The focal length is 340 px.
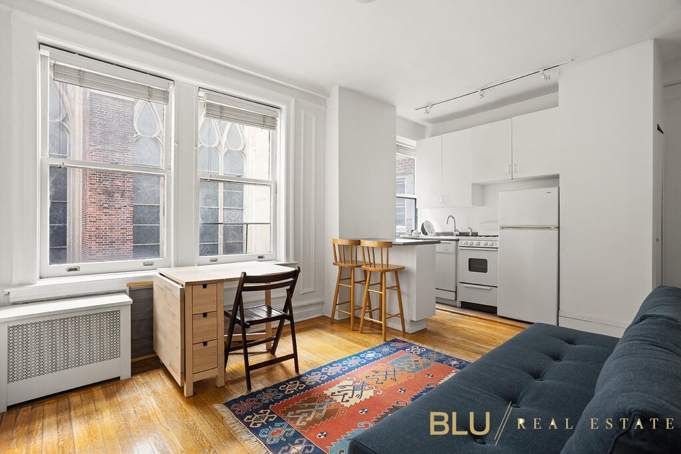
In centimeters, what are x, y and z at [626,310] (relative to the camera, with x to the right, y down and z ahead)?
(267, 78, 314)

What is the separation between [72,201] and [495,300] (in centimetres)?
452

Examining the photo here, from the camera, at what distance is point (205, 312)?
2293mm

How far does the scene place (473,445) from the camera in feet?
3.32

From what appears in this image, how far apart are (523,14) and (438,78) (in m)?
1.25

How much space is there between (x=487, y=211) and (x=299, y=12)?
368cm

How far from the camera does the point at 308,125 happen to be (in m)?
4.07

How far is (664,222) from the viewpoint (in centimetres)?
353

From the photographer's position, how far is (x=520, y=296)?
395cm

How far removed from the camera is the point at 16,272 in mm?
2379

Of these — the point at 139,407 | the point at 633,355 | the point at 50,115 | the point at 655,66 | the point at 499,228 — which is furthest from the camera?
the point at 499,228

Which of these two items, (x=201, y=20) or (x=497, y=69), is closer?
(x=201, y=20)

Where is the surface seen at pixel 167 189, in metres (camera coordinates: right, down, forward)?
(-1.60, -0.34, 3.10)

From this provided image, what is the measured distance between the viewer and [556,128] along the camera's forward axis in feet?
12.7

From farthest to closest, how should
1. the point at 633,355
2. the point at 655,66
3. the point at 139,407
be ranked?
the point at 655,66 → the point at 139,407 → the point at 633,355

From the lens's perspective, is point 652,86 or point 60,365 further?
point 652,86

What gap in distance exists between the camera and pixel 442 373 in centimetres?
254

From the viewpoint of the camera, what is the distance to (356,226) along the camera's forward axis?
13.9ft

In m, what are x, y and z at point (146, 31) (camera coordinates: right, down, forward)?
(-1.65, -1.66, 2.87)

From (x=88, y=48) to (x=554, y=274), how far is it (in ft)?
15.8

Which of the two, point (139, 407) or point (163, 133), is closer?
point (139, 407)

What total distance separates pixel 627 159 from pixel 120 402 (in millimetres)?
4544

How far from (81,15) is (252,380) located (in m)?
3.07
